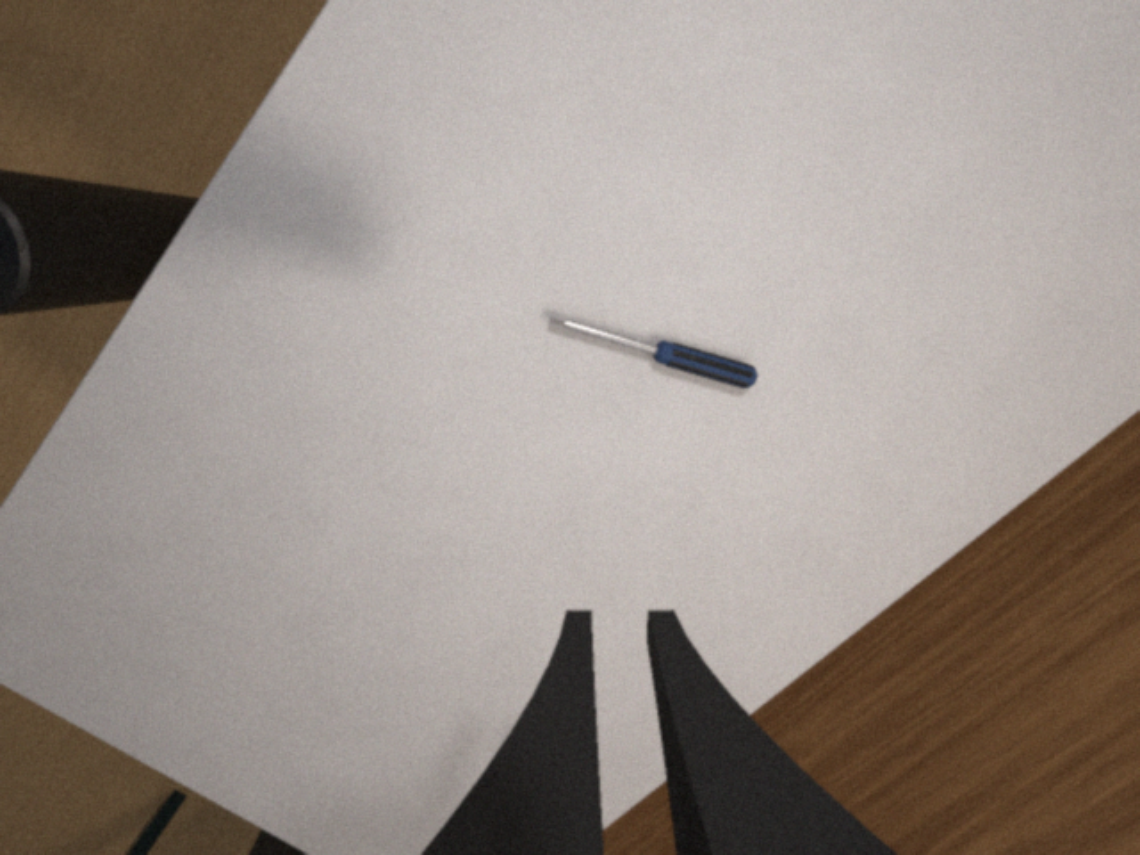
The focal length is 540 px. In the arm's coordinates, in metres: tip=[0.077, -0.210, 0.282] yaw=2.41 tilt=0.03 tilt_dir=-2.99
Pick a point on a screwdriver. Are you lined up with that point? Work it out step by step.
Screwdriver: at (674, 355)
Going straight down, the gripper lands at: (586, 393)
Gap right in the picture ≈ 0.056 m
Gap up in the picture ≈ 0.029 m
Picture right, in the arm's axes = (cos(yaw), sin(yaw)) = (cos(2.41), sin(2.41)) = (-0.744, 0.668)
Picture up, in the arm's axes = (-sin(yaw), cos(yaw)) = (-0.668, -0.744)
Move = gap right × picture right + gap up × picture up = 0.056 × (-0.744, 0.668) + 0.029 × (-0.668, -0.744) = (-0.061, 0.016) m
Target = tip + move = (0.077, -0.210) + (-0.061, 0.016) = (0.016, -0.194) m
Distance to move = √((-0.061)² + 0.016²) = 0.063 m
Lined up (within 0.02 m)? 0.063 ≥ 0.02, so no
